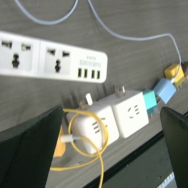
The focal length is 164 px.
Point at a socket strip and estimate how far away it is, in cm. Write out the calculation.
Pixel: (45, 57)
Opposite edges: (43, 77), (46, 40)
Size in pixels = √((46 − 43)² + (77 − 40)²) = 37 px
Actual size ≈ 4.9 cm
Distance = focal length × actual size / size in pixels = 164 × 4.9 / 37 = 21.7 cm
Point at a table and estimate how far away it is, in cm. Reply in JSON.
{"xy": [182, 13], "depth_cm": 42.7}
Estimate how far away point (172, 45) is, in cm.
40.9
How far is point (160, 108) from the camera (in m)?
0.392
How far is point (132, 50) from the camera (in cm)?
33.3
